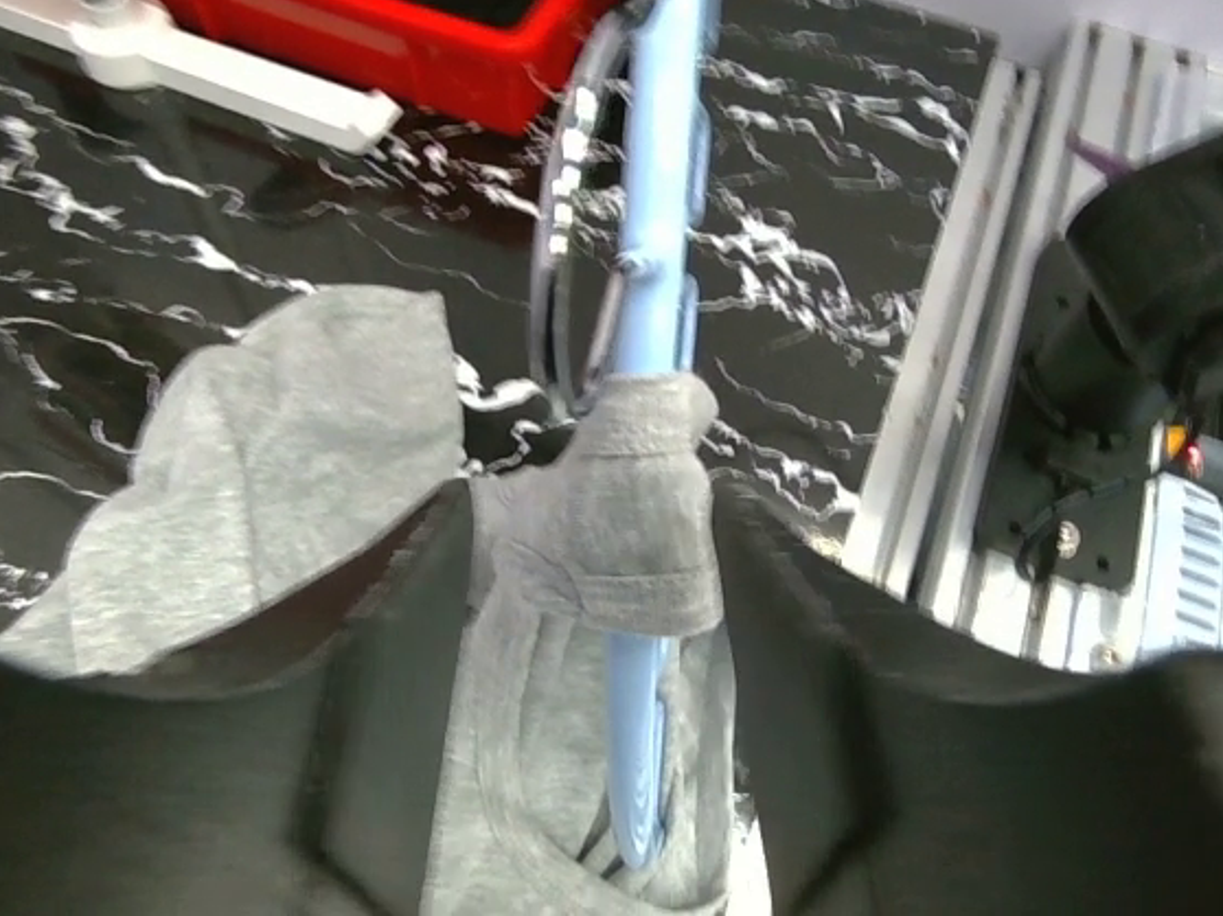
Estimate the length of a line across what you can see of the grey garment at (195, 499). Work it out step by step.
Real span: about 19.6 cm
Opposite edges: (52, 585), (452, 348)
Span in the image = sqrt((452 - 52)^2 + (585 - 348)^2) = 465 px
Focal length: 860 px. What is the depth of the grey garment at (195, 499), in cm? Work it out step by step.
Distance from the camera = focal length * real span / span in the image = 860 * 19.6 / 465 = 36.2 cm
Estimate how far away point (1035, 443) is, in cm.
40.9
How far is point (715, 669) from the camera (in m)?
0.315
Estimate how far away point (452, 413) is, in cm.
41.3
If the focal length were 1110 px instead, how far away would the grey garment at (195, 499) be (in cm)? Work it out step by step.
Distance from the camera = focal length * real span / span in the image = 1110 * 19.6 / 465 = 46.8 cm
